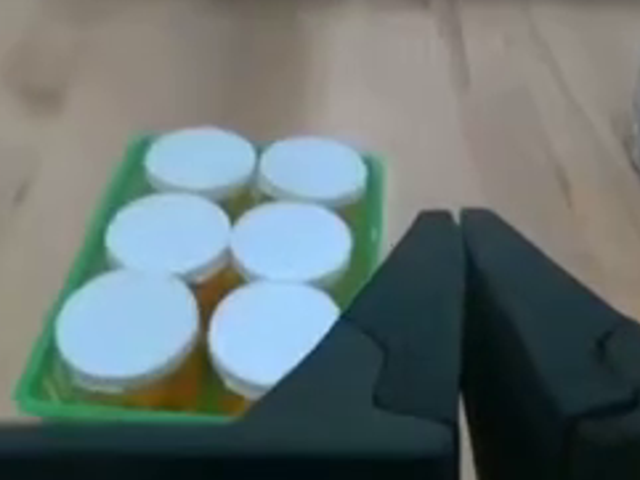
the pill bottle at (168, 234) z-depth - 32.1 cm
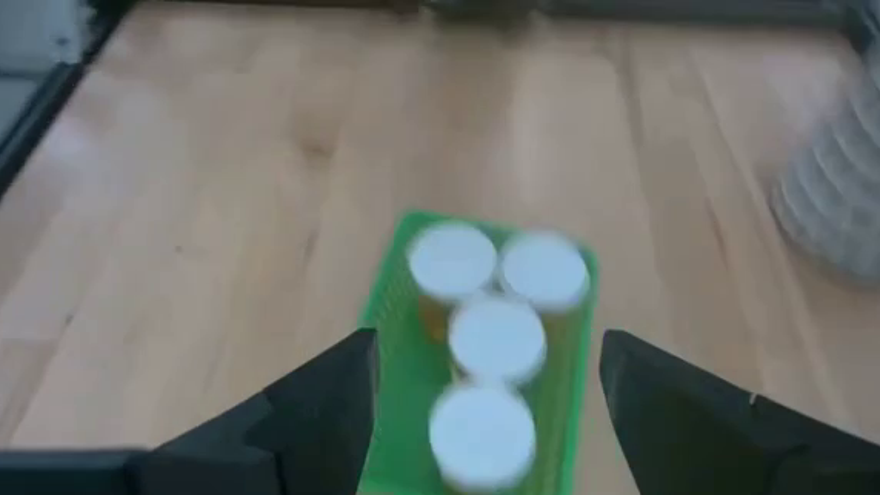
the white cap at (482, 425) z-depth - 21.5 cm
